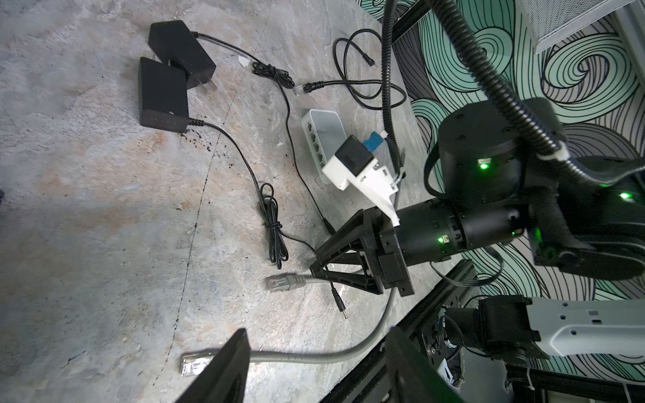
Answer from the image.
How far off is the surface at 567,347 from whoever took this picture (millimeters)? About 293 millimeters.
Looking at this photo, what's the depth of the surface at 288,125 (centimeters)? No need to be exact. About 32 centimeters.
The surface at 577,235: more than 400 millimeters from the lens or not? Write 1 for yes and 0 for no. 0
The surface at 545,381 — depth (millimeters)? About 568 millimeters.
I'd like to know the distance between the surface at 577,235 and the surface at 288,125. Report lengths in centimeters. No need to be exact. About 31 centimeters.
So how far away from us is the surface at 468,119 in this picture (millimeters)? About 174 millimeters.
